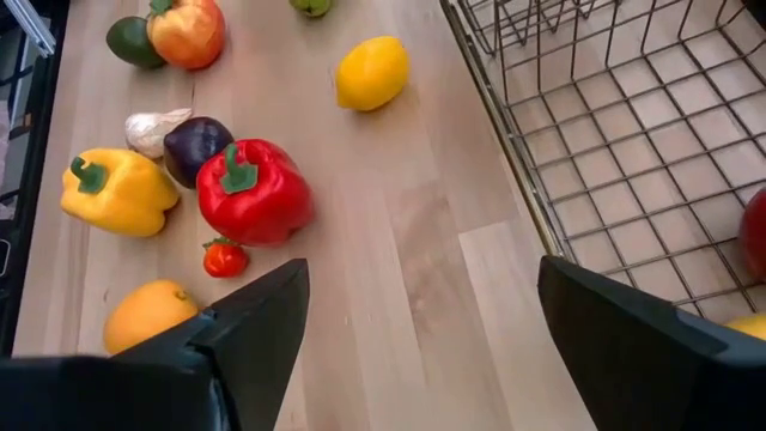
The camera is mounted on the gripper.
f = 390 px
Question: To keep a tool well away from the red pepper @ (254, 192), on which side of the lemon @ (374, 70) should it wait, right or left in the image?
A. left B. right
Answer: B

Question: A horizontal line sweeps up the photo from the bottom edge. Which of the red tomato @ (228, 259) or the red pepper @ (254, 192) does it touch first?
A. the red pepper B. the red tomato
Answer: B

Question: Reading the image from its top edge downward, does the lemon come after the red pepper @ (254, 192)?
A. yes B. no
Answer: B

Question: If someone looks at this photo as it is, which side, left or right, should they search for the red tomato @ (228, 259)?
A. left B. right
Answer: A

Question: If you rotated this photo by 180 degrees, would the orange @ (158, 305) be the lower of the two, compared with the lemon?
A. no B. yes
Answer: A

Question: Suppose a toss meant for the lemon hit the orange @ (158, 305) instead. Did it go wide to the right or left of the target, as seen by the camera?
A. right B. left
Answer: B

